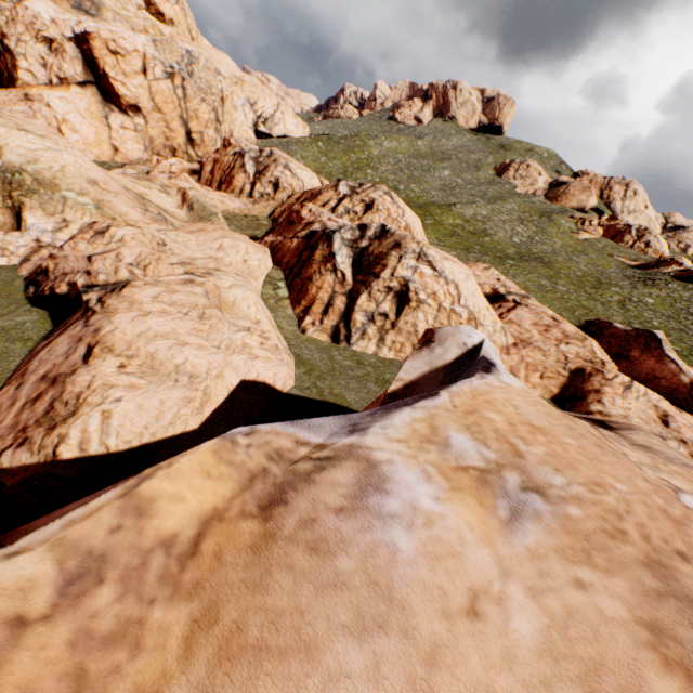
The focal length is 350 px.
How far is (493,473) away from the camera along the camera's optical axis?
4.14m

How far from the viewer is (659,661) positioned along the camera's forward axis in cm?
283

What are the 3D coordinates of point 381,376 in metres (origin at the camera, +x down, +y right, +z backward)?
(1.47, 1.74, -17.14)

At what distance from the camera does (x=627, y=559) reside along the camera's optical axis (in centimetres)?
349

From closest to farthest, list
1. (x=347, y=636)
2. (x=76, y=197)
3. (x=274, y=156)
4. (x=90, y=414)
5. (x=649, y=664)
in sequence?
(x=347, y=636)
(x=649, y=664)
(x=90, y=414)
(x=76, y=197)
(x=274, y=156)

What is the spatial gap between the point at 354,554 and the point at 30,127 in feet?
98.6

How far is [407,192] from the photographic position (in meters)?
64.4

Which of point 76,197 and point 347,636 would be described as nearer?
point 347,636

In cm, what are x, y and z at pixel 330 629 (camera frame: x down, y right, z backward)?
(209, -12, -256)

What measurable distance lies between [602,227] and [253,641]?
82362 millimetres

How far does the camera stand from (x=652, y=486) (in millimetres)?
4465

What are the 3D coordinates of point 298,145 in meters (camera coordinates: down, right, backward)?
(-39.67, -9.52, -68.44)

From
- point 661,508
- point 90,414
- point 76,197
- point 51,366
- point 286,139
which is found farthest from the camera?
point 286,139

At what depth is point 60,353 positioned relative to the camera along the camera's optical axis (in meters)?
11.2

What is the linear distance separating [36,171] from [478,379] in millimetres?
25545

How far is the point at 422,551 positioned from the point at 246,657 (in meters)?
1.58

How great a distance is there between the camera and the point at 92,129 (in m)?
44.6

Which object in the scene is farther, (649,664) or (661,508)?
(661,508)

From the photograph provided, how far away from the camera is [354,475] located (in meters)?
3.73

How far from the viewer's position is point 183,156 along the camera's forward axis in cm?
5506

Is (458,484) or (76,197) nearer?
(458,484)

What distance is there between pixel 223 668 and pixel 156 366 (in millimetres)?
10331

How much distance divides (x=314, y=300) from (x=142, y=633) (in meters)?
18.1
